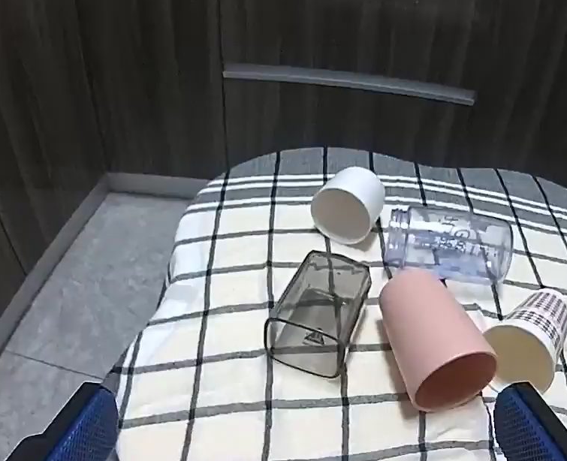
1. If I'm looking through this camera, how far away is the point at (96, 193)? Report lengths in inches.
51.2 inches
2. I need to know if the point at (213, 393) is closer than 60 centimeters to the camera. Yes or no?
yes
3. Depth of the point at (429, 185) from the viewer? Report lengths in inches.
23.2 inches
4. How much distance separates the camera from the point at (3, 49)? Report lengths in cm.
78.8 centimeters
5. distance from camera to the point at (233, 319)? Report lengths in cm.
41.8 centimeters
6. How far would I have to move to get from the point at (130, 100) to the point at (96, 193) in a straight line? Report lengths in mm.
308 millimeters
